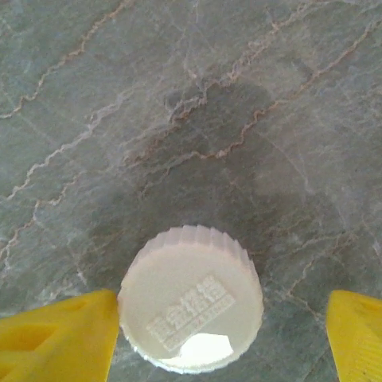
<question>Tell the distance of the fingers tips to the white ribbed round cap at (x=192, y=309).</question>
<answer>11 mm.</answer>
